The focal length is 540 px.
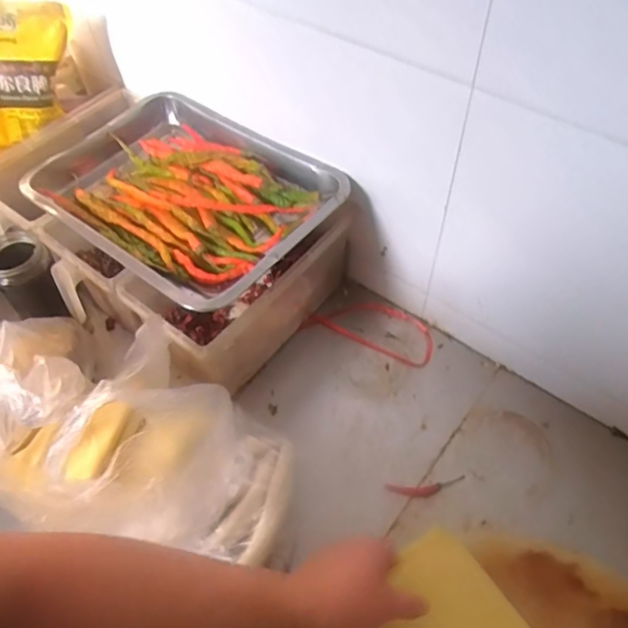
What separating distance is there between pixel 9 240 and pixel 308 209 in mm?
400

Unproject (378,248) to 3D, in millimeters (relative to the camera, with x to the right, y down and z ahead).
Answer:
(85, -86, 716)

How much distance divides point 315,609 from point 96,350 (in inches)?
16.58

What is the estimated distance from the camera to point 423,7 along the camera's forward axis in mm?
1256

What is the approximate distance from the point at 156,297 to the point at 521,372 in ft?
1.576

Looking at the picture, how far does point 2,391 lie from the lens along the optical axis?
343 mm

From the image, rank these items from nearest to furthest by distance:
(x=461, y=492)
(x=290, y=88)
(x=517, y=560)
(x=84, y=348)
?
(x=517, y=560) < (x=461, y=492) < (x=84, y=348) < (x=290, y=88)

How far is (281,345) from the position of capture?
2.446 ft

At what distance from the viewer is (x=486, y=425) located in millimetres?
667

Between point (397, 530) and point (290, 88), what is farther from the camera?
point (290, 88)

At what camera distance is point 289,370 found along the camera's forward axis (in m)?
0.731

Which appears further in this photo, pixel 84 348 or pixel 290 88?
pixel 290 88

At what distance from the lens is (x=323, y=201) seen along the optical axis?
63.5 centimetres

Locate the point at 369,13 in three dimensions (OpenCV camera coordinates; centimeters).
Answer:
(12.7, -68.9, 124.9)

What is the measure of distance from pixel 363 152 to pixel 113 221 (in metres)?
0.840

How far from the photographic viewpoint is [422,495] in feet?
2.047

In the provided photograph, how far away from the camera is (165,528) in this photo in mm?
447

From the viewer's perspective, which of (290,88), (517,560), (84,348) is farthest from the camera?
(290,88)

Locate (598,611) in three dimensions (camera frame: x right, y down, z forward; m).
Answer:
(0.275, 0.288, 0.527)

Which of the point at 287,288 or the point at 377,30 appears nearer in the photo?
the point at 287,288

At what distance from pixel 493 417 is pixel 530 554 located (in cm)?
16.3

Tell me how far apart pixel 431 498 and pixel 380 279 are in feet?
0.954

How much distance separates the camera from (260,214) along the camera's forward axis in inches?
26.01
